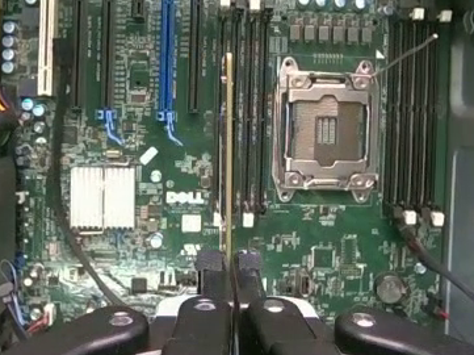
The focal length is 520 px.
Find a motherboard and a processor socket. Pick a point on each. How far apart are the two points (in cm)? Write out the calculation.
Motherboard: at (219, 40), depth ≈ 36.4 cm
Processor socket: at (324, 109), depth ≈ 37.0 cm
Offset in the image plane ≈ 9.0 cm
Depth offset = 37.0 − 36.4 = 0.6 cm
Straight-line distance = √(offset in the image plane² + depth offset²) = √(9.0² + 0.6²) = 9.0 cm
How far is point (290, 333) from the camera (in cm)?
9.9
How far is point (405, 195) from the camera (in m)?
0.373
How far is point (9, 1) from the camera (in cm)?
35.9
